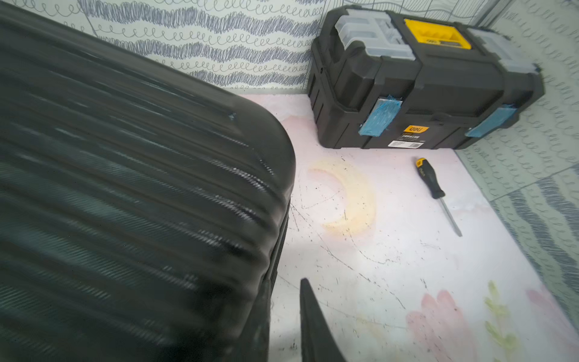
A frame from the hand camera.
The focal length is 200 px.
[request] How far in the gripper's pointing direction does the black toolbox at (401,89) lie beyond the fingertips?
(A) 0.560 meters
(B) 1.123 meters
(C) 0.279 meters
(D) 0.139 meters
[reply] C
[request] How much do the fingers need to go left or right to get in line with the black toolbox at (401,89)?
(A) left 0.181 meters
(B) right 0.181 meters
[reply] B
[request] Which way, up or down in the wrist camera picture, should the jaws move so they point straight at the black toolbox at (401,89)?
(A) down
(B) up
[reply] B
